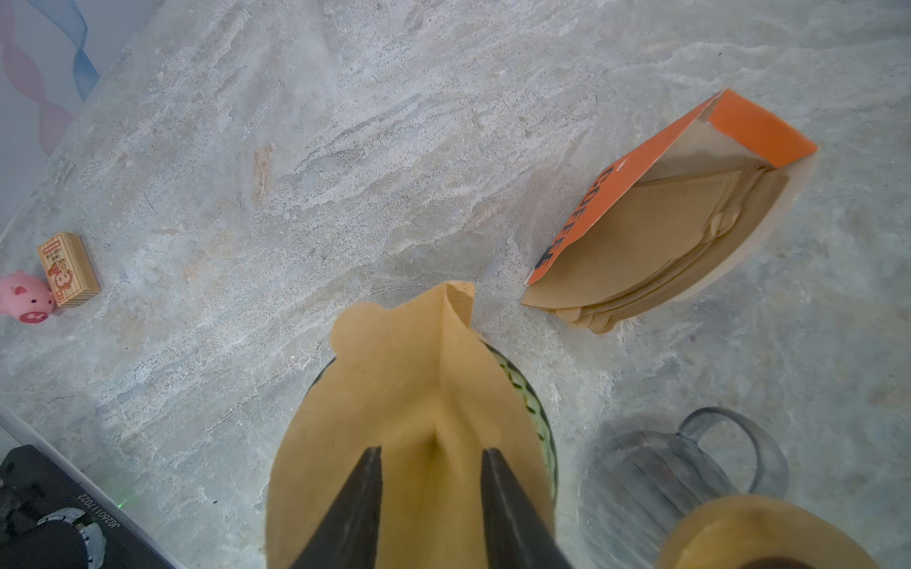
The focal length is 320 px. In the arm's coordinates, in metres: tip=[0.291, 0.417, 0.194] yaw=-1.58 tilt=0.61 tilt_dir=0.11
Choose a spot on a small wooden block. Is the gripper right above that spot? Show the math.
Small wooden block: at (69, 268)
Where the gripper would land: (447, 378)
Offset right in the image ≈ -0.348 m
Offset up in the image ≈ 0.095 m
Image right, in the arm's axes = (cos(yaw), sin(yaw)) = (cos(-1.58), sin(-1.58)) = (-0.009, -1.000)
Image up, in the arm's axes = (-sin(yaw), cos(yaw)) = (1.000, -0.009)
Move = offset right * image right + offset up * image up = -0.348 * (-0.009, -1.000) + 0.095 * (1.000, -0.009) = (0.098, 0.347) m
Target = tip + move = (0.291, 0.417) + (0.098, 0.347) = (0.389, 0.764) m
Length of the move = sqrt(0.098^2 + 0.347^2) = 0.361 m
Lined up (within 0.02 m)? 0.361 >= 0.02, so no
